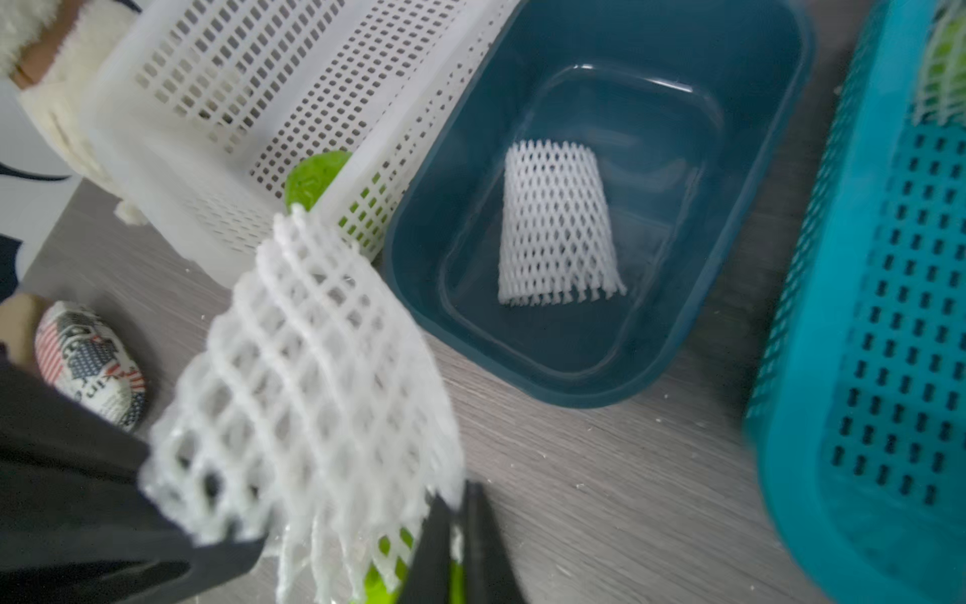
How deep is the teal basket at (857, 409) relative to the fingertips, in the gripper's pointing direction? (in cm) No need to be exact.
7

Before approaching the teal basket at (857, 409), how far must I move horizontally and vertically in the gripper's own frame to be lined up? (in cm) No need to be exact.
right 20 and down 3

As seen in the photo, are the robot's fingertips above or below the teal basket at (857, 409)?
below

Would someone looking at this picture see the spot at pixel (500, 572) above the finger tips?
no

